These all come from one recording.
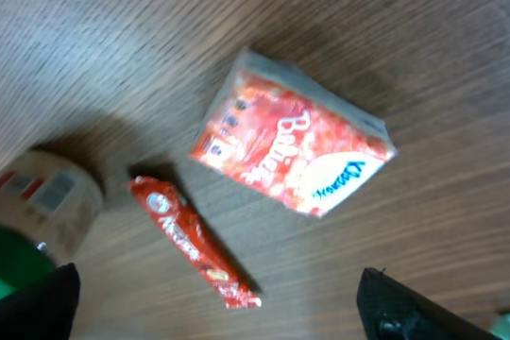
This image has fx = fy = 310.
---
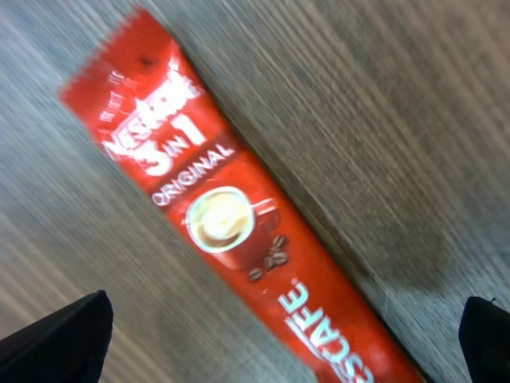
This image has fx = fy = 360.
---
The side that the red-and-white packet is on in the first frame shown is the left.
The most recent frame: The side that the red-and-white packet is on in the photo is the left.
